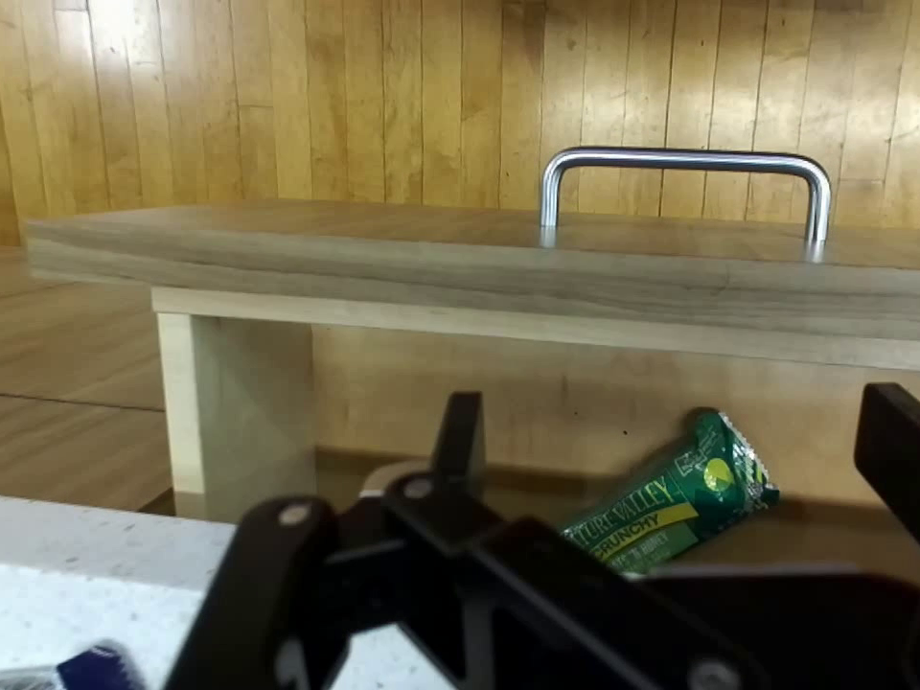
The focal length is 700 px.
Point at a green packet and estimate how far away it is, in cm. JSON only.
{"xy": [701, 487], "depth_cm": 29.6}
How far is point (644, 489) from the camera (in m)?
0.30
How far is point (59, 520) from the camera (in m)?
0.23
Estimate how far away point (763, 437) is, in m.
0.32
